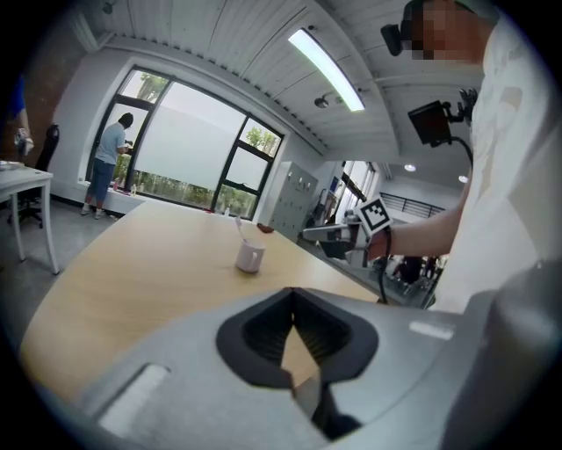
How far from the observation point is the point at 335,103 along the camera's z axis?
1611 millimetres

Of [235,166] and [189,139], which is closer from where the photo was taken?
[189,139]

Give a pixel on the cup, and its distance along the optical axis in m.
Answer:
(249, 256), 0.385 m

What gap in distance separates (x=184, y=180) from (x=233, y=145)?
111.3cm

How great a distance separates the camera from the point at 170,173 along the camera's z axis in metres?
1.781

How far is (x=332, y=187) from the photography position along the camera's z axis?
3931 mm

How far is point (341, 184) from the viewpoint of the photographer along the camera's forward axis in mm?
4534

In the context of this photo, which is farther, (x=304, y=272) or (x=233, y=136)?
(x=233, y=136)

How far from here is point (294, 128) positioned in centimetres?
247.4

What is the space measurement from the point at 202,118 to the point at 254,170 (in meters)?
1.447

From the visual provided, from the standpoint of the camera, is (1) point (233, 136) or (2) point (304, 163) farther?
(2) point (304, 163)

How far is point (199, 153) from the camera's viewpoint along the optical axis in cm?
196.2

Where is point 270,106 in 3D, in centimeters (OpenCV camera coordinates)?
(-29.7, -214.5, 198.8)

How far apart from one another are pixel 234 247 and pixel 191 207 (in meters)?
2.281

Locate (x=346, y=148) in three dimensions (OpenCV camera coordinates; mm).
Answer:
(1448, -1783, 2778)

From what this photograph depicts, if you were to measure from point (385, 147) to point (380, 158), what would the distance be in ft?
0.876

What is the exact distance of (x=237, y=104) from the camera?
1934mm

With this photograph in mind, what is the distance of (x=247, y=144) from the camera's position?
7.902 feet
